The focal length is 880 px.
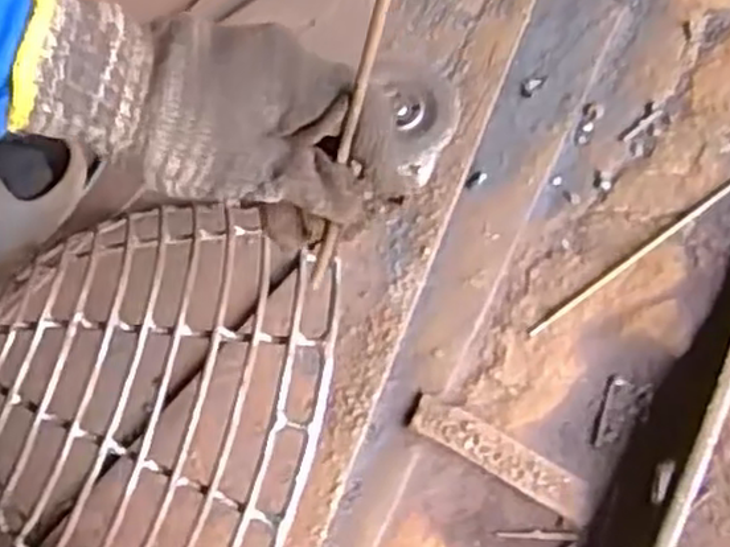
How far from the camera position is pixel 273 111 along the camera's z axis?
1.217ft

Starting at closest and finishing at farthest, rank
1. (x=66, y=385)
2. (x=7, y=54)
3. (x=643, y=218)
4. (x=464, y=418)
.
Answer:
1. (x=7, y=54)
2. (x=66, y=385)
3. (x=464, y=418)
4. (x=643, y=218)

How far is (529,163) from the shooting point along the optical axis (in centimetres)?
64.3

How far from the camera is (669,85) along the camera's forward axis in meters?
0.67

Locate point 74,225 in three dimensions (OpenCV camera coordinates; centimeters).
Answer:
(-20.2, -3.4, 59.9)

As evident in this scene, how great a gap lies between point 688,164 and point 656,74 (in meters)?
0.08

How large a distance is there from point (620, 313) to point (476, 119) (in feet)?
0.55

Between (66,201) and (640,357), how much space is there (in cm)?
39.6

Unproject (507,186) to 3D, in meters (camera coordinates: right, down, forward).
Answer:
(0.102, -0.062, 0.635)

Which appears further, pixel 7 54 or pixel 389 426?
pixel 389 426

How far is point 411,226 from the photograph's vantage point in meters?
0.60

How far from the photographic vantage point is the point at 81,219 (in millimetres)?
598

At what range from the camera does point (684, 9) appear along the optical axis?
69.3 cm

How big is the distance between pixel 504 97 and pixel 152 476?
0.37 metres

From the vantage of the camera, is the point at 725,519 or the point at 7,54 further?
the point at 725,519

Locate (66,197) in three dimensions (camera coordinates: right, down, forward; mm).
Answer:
(-193, -49, 557)

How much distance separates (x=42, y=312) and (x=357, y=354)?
0.20m

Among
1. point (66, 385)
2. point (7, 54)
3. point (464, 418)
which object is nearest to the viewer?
point (7, 54)

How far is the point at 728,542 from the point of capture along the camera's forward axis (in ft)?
1.91

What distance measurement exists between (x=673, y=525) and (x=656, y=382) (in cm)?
10.0

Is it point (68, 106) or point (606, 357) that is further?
point (606, 357)

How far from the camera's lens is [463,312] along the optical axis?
23.76 inches

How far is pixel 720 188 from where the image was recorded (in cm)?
63.7
